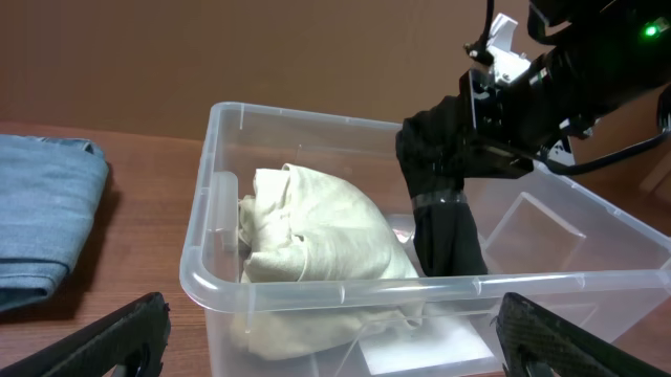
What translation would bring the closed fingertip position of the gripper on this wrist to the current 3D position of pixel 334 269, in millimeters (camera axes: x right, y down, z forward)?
(1, 24, 150)

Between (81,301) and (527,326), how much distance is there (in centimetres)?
32.5

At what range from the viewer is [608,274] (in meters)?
0.220

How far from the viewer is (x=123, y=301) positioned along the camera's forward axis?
284mm

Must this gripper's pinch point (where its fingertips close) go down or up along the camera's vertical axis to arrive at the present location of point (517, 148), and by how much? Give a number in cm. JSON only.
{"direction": "up", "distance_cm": 6.4}

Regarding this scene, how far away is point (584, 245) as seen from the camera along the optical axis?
0.347 m

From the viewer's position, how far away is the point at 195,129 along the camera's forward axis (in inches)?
22.27

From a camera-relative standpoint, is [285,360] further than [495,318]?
No

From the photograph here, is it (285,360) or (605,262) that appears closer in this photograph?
(285,360)

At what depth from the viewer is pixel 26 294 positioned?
0.807 feet

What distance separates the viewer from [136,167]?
0.468m

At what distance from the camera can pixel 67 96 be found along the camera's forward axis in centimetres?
50.0

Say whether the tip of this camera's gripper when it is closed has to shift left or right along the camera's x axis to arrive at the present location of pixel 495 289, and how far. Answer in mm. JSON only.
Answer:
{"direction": "right", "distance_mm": 90}

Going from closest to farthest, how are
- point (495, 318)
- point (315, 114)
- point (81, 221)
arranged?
point (495, 318) < point (81, 221) < point (315, 114)

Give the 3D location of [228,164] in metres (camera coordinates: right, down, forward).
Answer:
(-0.121, -0.028, 0.384)

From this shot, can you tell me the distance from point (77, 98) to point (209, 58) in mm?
207

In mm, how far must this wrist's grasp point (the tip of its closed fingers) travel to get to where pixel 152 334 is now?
47

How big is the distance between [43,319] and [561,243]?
0.483 meters

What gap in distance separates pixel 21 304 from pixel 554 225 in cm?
49.3

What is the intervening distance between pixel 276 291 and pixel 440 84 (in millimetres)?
558

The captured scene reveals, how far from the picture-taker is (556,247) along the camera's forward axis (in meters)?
0.374

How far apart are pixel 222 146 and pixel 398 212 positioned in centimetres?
26.9

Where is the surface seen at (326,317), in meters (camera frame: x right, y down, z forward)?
(-0.004, 0.064, 0.171)

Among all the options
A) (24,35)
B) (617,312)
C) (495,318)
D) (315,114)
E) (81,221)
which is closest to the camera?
(495,318)

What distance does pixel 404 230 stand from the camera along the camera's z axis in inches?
18.29

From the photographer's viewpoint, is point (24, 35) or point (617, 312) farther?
point (24, 35)

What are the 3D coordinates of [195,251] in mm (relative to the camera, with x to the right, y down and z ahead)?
(-66, 29, 161)
